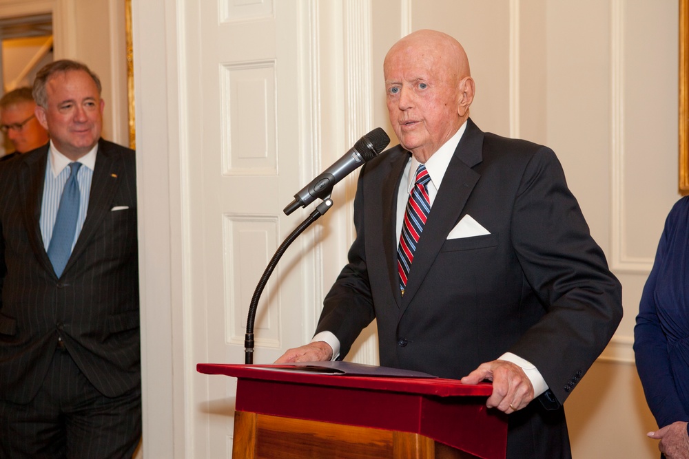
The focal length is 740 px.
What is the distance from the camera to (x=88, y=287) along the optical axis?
118 inches

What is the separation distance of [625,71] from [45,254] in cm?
260

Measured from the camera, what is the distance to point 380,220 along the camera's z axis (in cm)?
206

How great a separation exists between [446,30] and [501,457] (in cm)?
197

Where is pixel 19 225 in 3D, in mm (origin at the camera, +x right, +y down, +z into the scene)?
(-1344, -17, 3070)

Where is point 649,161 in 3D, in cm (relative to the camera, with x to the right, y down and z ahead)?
(134, -30, 326)

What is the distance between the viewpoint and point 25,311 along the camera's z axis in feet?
9.85

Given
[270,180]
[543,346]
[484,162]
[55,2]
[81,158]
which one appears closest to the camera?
[543,346]

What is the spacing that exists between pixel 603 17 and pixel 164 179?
2.08 m

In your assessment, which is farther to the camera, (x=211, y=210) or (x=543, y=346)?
(x=211, y=210)

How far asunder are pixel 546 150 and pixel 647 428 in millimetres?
1962

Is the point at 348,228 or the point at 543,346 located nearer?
the point at 543,346

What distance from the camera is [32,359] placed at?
9.75ft

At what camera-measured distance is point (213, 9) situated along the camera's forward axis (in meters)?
2.70

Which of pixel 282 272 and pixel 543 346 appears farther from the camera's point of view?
pixel 282 272

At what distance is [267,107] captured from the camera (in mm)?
2643

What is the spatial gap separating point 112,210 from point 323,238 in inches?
38.8

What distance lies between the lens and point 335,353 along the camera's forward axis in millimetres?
1974

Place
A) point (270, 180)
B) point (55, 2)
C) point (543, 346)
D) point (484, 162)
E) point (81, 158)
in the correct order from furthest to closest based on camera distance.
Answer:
point (55, 2)
point (81, 158)
point (270, 180)
point (484, 162)
point (543, 346)

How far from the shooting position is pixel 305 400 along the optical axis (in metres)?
1.48

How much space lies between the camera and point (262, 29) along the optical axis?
103 inches

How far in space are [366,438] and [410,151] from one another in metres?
0.93

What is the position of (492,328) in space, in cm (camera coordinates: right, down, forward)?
(37, 25, 185)
